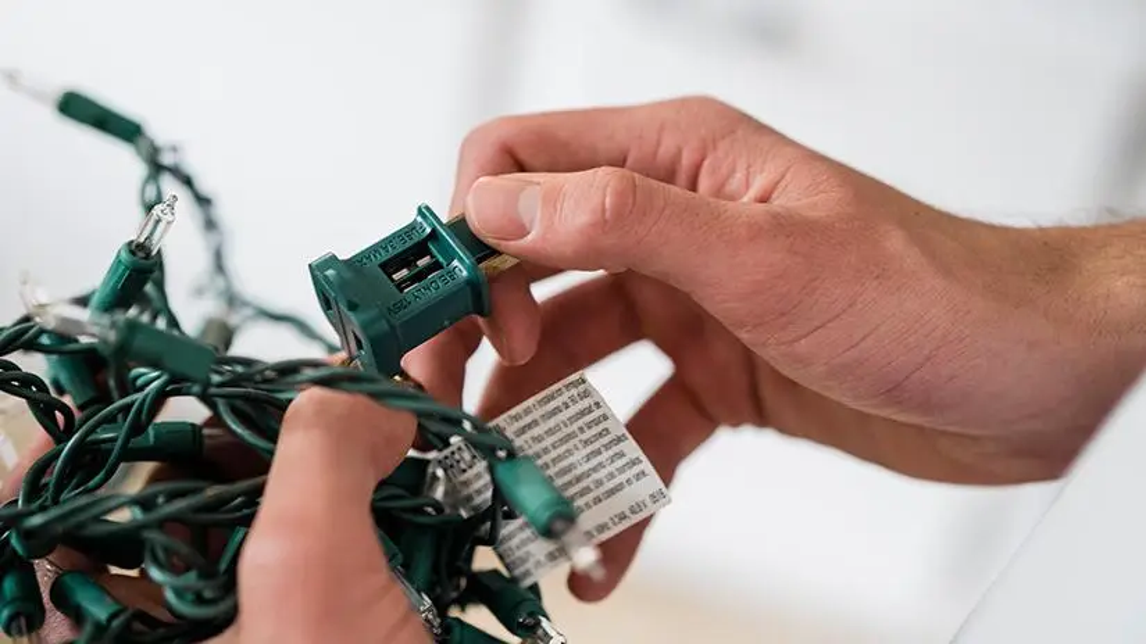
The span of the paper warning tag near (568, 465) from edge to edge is 3.4 centimetres.
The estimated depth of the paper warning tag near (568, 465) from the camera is 39.9 centimetres.
